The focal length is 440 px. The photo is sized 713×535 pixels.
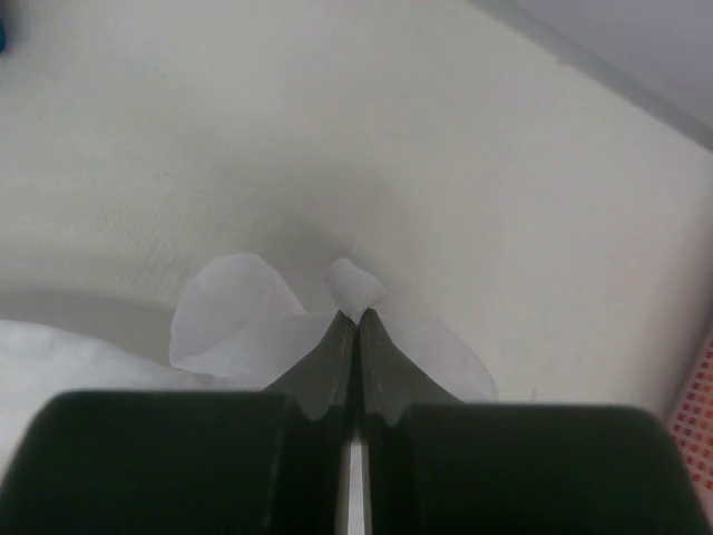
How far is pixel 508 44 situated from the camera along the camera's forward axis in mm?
378

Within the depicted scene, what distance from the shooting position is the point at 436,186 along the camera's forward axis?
371 millimetres

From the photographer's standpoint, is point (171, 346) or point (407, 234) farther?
point (407, 234)

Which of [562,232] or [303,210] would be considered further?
[562,232]

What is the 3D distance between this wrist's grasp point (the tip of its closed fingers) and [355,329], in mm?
27

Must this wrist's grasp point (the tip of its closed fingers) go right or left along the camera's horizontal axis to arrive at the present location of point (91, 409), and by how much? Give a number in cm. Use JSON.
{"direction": "left", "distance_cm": 1.9}

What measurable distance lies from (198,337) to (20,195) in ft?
0.56

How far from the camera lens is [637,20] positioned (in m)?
0.35

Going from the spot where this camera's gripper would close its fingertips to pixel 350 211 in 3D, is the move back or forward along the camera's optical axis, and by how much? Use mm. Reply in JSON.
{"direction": "forward", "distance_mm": 211}

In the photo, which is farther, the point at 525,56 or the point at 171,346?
the point at 525,56

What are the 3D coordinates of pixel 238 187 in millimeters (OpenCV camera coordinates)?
(-95, -68, 348)

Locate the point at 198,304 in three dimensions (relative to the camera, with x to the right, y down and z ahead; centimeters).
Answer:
(-12.4, 2.5, 33.9)

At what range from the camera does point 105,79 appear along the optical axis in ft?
1.09

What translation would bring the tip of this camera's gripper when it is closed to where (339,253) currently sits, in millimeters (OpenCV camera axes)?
(-14, -34, 210)

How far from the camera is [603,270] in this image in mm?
393

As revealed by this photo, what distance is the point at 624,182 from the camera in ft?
1.30

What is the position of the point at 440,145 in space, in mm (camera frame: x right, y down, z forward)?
(71, -109, 371)

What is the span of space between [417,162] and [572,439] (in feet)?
1.16

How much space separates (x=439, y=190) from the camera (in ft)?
1.22

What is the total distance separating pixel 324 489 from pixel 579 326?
1.276ft

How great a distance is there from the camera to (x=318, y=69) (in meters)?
0.35

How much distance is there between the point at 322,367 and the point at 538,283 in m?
0.34

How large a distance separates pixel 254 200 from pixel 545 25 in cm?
30.1

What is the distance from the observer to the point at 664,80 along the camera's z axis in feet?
1.30

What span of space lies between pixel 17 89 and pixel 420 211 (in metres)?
0.33
